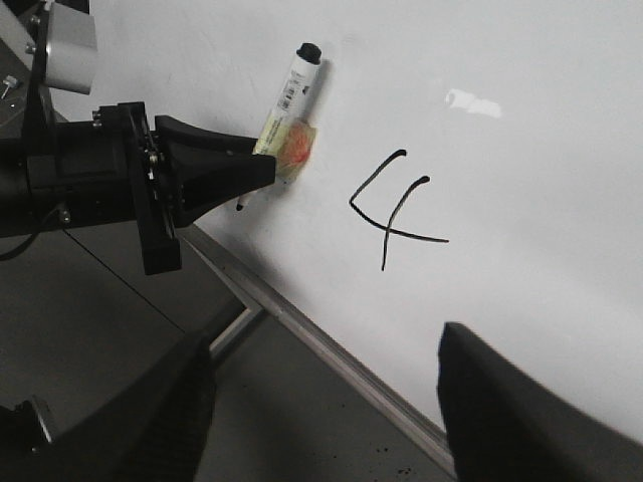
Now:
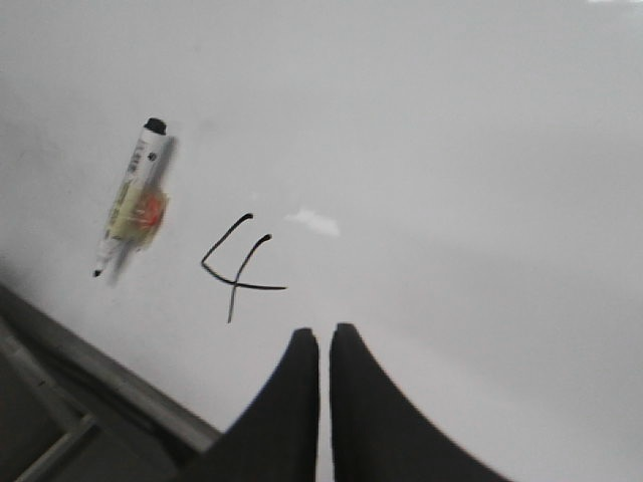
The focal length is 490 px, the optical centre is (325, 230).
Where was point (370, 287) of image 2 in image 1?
[560, 251]
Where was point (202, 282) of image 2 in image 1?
[351, 223]
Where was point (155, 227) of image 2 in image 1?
[302, 163]
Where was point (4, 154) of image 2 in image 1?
[157, 77]
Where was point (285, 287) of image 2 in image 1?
[447, 240]
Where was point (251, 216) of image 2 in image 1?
[404, 153]
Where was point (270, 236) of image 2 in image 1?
[428, 178]
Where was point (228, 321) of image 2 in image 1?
[382, 268]
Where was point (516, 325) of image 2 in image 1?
out of view
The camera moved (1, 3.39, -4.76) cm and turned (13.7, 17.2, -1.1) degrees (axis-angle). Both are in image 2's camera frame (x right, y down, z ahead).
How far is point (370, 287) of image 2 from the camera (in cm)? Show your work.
Same point in image 1: (560, 251)
Lens distortion: small
With the camera's turn undone = (560, 251) rotated by (-13.7, -17.2, 1.1) degrees = (401, 368)
Shift in y = 368 − 287 = 81 px
Pixels from centre = 368 − 230 = 138 px
Depth = (focal length × move down − pixels from centre × move ahead) ÷ shift = (490 × 3.39 − 138 × (-4.76)) ÷ 81 = (1661.1 − (-656.88)) ÷ 81 = 2317.98 ÷ 81 = 28.6 cm
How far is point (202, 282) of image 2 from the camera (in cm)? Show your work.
Same point in image 1: (351, 223)
Lens distortion: small
With the camera's turn undone = (351, 223) rotated by (-13.7, -17.2, 1.1) degrees = (198, 344)
Shift in y = 344 − 282 = 62 px
Pixels from centre = 344 − 230 = 114 px
Depth = (focal length × move down − pixels from centre × move ahead) ÷ shift = (490 × 3.39 − 114 × (-4.76)) ÷ 62 = (1661.1 − (-542.64)) ÷ 62 = 2203.74 ÷ 62 = 35.5 cm
